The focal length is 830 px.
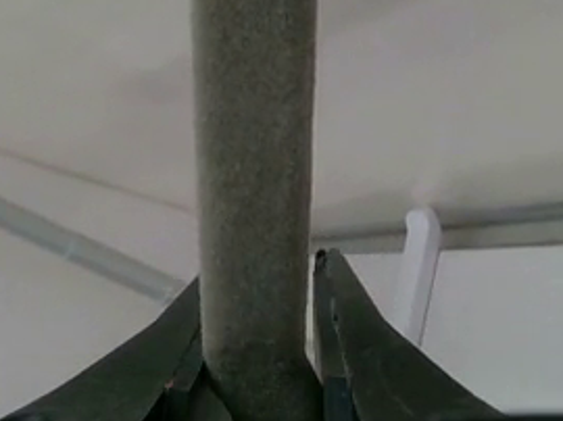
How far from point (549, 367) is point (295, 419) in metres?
0.579

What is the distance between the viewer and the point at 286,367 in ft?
0.307

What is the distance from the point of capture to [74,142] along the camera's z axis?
2.839ft

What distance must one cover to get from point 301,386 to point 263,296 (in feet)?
0.044

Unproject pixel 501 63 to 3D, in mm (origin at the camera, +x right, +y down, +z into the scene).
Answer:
(131, -88, 482)

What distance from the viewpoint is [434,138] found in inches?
24.55

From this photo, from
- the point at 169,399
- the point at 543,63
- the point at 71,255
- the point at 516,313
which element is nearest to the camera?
the point at 169,399

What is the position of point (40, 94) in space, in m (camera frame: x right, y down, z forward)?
(-0.220, -0.106, 0.755)

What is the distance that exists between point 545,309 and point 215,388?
0.608 meters

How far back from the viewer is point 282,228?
85 millimetres

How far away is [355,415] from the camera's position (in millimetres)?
77

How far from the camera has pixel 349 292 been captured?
119mm

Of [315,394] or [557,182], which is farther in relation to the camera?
[557,182]

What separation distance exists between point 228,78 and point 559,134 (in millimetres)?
514

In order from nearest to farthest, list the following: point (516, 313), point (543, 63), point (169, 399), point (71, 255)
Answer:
1. point (169, 399)
2. point (543, 63)
3. point (71, 255)
4. point (516, 313)

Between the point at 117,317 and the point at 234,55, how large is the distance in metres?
0.972

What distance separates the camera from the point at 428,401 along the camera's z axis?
0.081 meters

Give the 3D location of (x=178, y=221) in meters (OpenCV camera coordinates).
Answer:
(-0.129, 0.014, 1.045)

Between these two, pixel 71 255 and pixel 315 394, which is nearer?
pixel 315 394

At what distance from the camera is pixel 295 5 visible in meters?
0.074

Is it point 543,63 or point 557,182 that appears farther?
point 557,182

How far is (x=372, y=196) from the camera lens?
80.8 centimetres

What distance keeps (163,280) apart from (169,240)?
0.407 meters
